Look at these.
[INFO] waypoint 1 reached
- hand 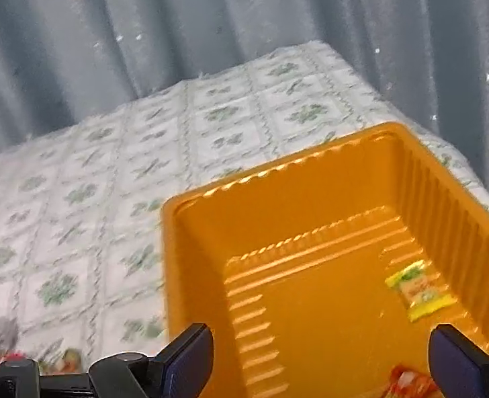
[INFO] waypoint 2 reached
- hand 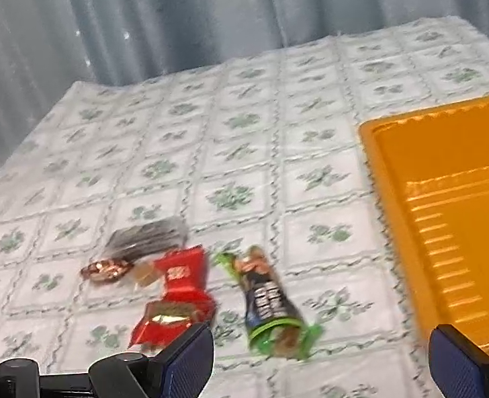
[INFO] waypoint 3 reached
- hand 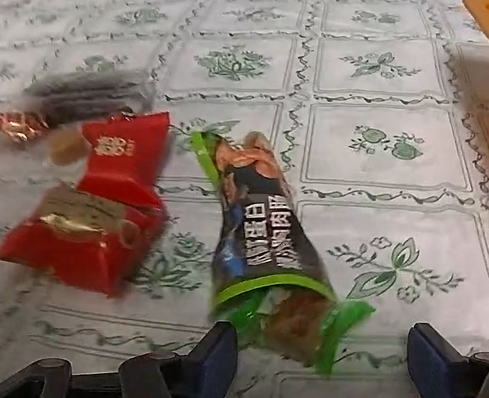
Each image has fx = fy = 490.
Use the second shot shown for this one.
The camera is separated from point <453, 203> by 43 cm.
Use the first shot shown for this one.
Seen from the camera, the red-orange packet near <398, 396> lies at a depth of 26 cm.
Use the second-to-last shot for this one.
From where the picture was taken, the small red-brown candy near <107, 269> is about 48 cm away.
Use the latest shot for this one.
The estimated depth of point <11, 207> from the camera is 25 cm.
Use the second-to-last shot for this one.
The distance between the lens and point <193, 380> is 11 cm.
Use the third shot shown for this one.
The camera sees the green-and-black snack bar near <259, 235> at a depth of 19 cm.
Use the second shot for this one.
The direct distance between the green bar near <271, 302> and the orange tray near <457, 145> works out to 23 cm.
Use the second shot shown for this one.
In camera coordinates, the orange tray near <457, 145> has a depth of 45 cm.
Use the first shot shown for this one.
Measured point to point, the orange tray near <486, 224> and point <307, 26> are 64 cm apart.
